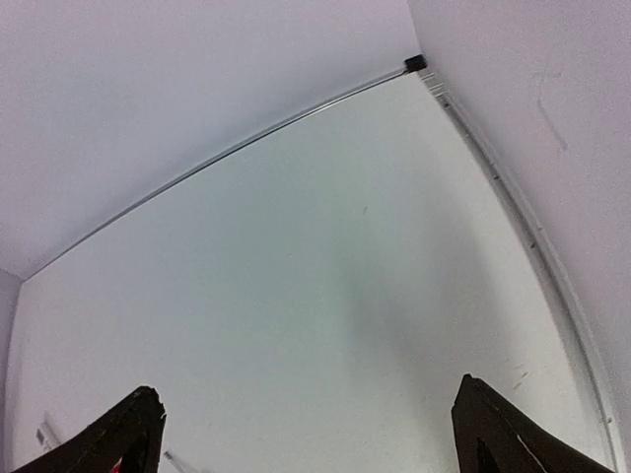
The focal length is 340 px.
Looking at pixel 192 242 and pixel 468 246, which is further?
pixel 192 242

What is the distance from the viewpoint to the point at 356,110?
1.460 ft

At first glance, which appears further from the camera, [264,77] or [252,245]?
[264,77]

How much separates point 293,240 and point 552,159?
288 mm

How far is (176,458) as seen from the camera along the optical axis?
329mm

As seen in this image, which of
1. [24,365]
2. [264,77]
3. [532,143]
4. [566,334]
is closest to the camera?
[566,334]

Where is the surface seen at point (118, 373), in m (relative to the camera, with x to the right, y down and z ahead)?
(-0.288, 0.208, 0.431)

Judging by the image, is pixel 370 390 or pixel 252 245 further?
pixel 252 245

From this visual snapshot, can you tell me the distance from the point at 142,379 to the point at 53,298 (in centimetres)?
43.8

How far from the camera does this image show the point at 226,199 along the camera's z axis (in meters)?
0.481

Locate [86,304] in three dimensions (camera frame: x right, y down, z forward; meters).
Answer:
(-0.430, 0.129, 0.551)

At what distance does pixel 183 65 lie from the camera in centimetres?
41.0

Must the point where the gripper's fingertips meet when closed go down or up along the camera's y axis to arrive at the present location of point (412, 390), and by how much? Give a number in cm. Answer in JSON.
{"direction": "down", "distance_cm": 8.1}

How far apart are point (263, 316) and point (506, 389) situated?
10.11 inches

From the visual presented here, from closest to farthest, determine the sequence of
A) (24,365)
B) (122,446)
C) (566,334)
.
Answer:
(122,446) → (566,334) → (24,365)

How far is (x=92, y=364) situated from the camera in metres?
0.471

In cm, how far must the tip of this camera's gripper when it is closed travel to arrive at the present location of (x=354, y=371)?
22.0

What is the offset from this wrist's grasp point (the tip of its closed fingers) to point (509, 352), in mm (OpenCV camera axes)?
(170, 45, 148)

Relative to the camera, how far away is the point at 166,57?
0.393 meters

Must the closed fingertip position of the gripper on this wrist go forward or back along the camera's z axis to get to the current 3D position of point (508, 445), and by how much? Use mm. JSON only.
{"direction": "back", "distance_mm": 31}

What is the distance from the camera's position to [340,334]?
1.048 feet

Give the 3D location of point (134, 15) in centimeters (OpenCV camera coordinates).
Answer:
(-22.0, -28.1, 32.6)

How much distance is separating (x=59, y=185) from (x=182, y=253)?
0.326 metres

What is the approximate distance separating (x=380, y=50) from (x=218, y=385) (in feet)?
1.657

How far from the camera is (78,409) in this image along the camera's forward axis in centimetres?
44.4

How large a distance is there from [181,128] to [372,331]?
1.390 feet

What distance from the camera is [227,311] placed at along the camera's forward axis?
392 mm
